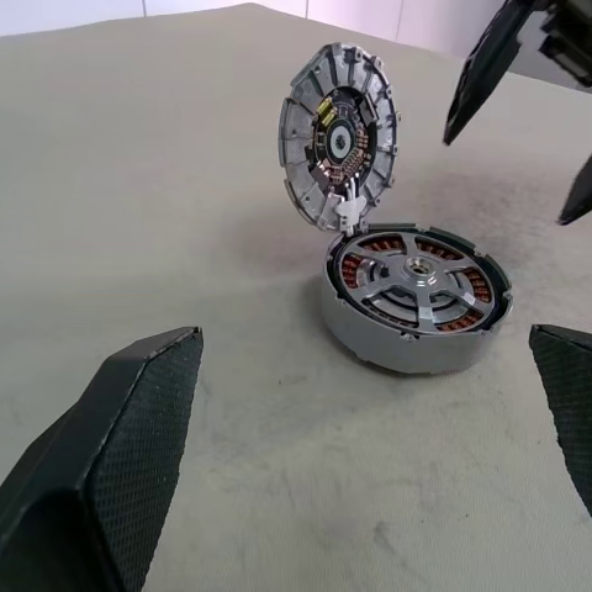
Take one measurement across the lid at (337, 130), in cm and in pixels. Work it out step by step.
Real size ~ 8.7 cm
Edge pixels: (330, 229), (345, 44)
Apparent size = sqrt((345 - 330)**2 + (229 - 44)**2) = 186 px
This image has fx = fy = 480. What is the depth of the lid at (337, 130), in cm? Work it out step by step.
Depth = focal length * real size / apparent size = 480 * 8.7 / 186 = 22.5 cm
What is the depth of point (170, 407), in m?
0.083
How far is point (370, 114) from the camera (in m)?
0.248
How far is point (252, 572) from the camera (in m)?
0.155
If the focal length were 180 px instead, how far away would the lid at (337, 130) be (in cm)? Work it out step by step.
Depth = focal length * real size / apparent size = 180 * 8.7 / 186 = 8.4 cm
